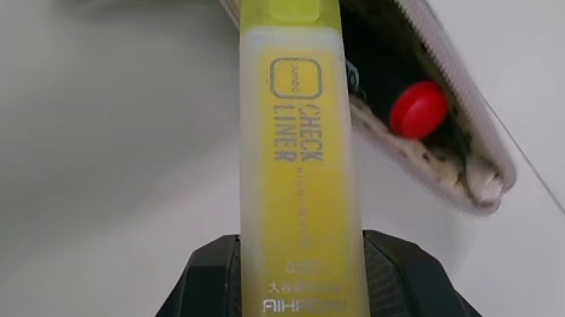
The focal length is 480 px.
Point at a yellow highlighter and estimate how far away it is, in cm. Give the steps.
Position in the image: (300, 158)
Edge pixels: (241, 151), (350, 149)
Size in pixels = √((350 - 241)² + (151 - 149)²) = 109 px
True size ≈ 2.3 cm
Distance from the camera = focal length × true size / size in pixels = 480 × 2.3 / 109 = 10.1 cm
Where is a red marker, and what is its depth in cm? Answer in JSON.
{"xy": [418, 109], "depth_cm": 13.8}
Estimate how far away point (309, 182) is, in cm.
9.4
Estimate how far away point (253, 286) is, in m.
0.09
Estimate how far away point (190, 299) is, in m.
0.07
